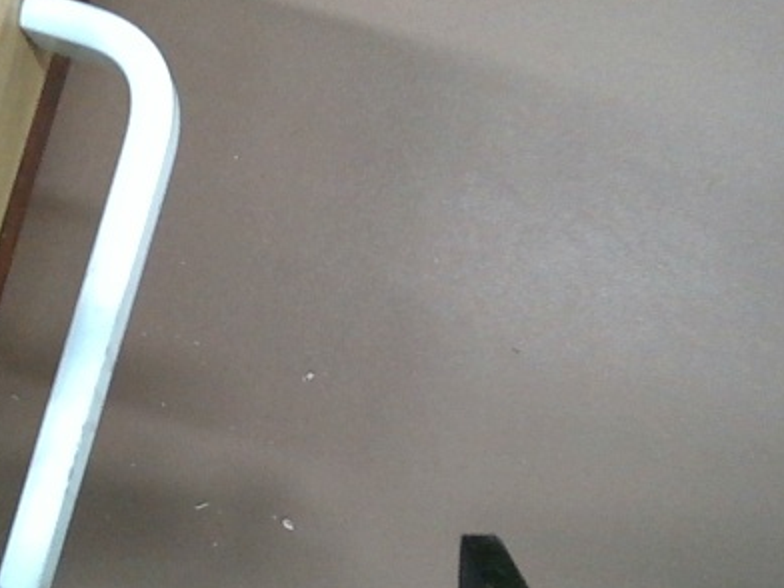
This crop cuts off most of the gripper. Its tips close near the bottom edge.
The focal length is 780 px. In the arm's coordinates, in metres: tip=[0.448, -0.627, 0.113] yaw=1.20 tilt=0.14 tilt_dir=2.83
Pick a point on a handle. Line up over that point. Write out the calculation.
Handle: at (107, 293)
Going straight down, the gripper lands at: (256, 468)
Offset right in the image ≈ -0.019 m
Offset up in the image ≈ 0.059 m
Image right, in the arm's axes = (cos(yaw), sin(yaw)) = (cos(1.20), sin(1.20)) = (0.362, 0.932)
Image up, in the arm's axes = (-sin(yaw), cos(yaw)) = (-0.932, 0.362)
Move = offset right × image right + offset up × image up = -0.019 × (0.362, 0.932) + 0.059 × (-0.932, 0.362) = (-0.062, 0.004) m
Target = tip + move = (0.448, -0.627) + (-0.062, 0.004) = (0.386, -0.623) m
Length of the move = √((-0.062)² + 0.004²) = 0.062 m
Lined up to begin with (within 0.02 m)? 0.062 ≥ 0.02, so no
